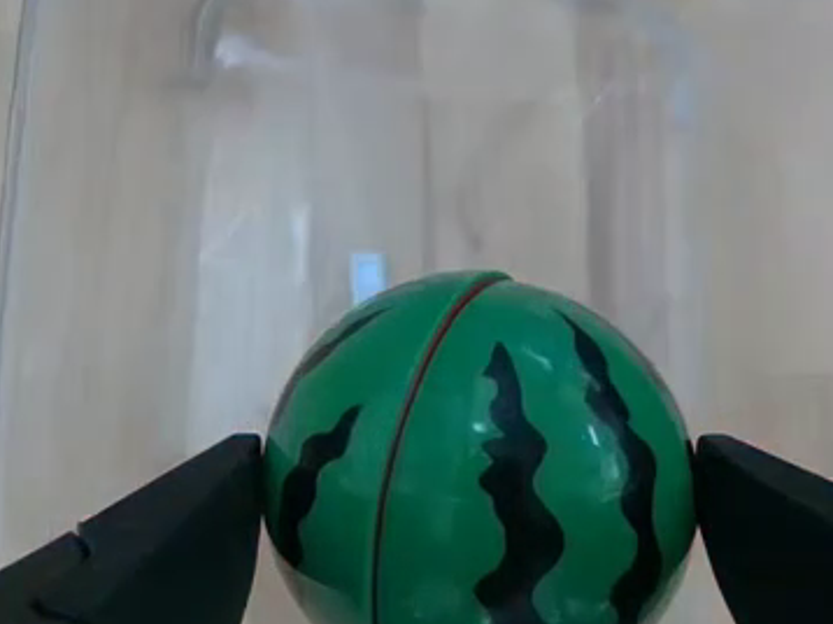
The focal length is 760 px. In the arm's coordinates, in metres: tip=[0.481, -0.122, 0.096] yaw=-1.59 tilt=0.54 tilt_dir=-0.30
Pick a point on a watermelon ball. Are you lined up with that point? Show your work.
Watermelon ball: at (478, 492)
Spot straight below the gripper: (489, 475)
Offset right in the picture ≈ -0.007 m
Offset up in the picture ≈ -0.001 m
Picture right, in the arm's axes = (cos(yaw), sin(yaw)) = (cos(-1.59), sin(-1.59)) = (-0.019, -1.000)
Picture up, in the arm's axes = (-sin(yaw), cos(yaw)) = (1.000, -0.019)
Move = offset right × picture right + offset up × picture up = -0.007 × (-0.019, -1.000) + (-0.001) × (1.000, -0.019) = (-0.001, 0.007) m
New position = tip + move = (0.481, -0.122) + (-0.001, 0.007) = (0.480, -0.115) m
Length of the move = √((-0.001)² + 0.007²) = 0.007 m
Lined up (within 0.02 m)? 0.007 < 0.02, so yes
